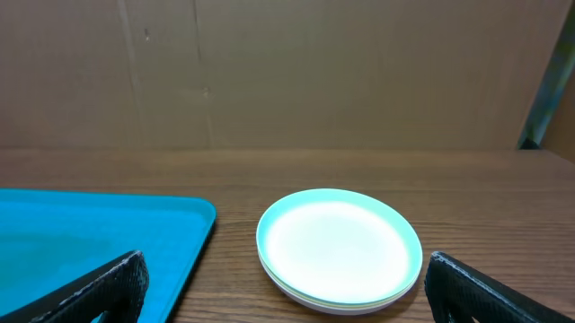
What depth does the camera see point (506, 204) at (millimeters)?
444 millimeters
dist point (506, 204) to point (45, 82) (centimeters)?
89 centimeters
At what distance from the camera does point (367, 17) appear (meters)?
0.54 meters
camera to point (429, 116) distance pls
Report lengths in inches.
24 inches
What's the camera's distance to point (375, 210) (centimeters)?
39 centimeters
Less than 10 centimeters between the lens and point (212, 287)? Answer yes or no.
no
